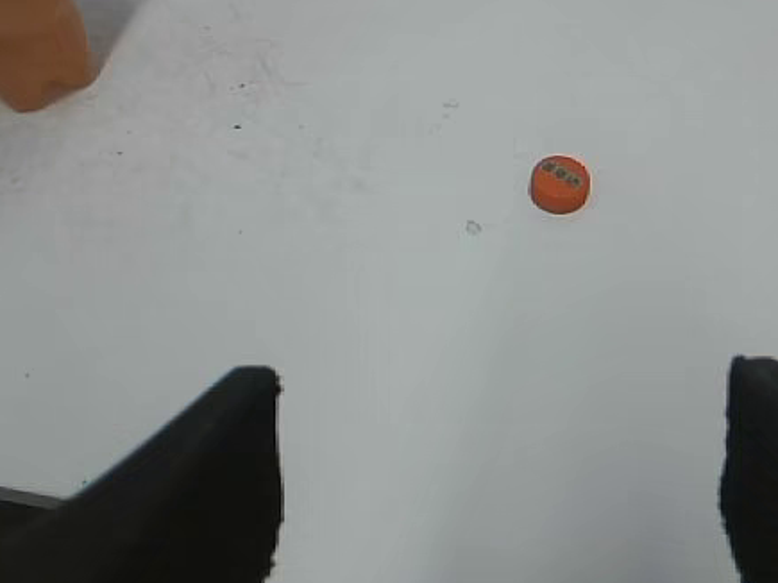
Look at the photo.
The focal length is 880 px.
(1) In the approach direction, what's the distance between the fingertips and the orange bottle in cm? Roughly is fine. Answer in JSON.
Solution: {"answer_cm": 31}
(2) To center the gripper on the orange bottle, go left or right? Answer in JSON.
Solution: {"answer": "left"}
